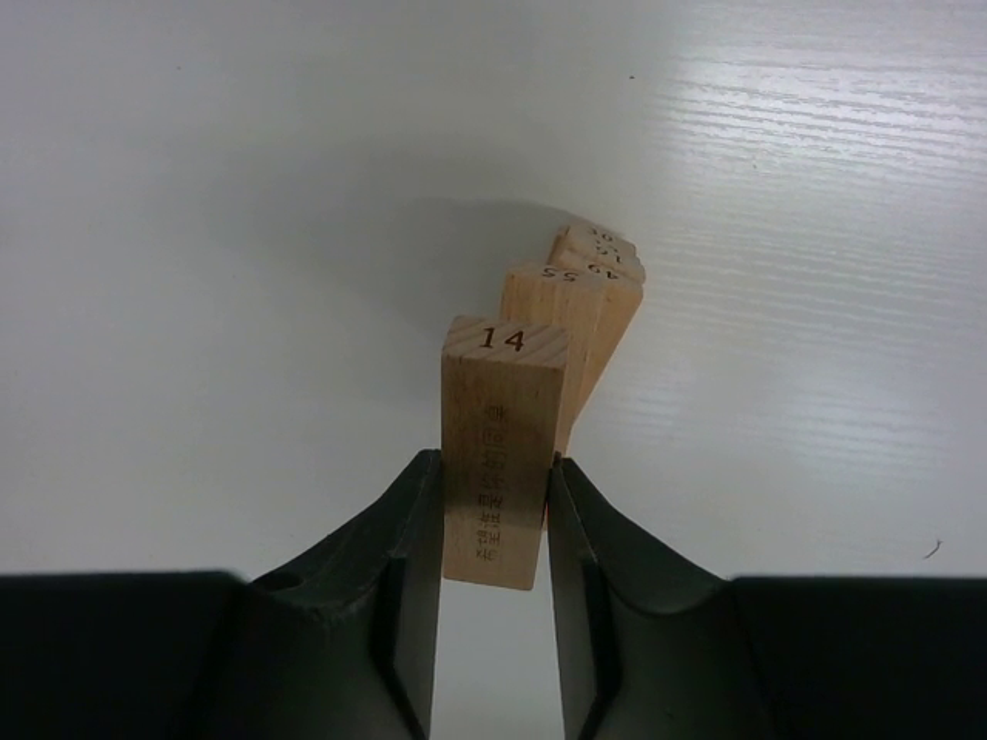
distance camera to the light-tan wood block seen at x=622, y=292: 16.0 cm.
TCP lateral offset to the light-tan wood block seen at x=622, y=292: 3.4 cm to the right.
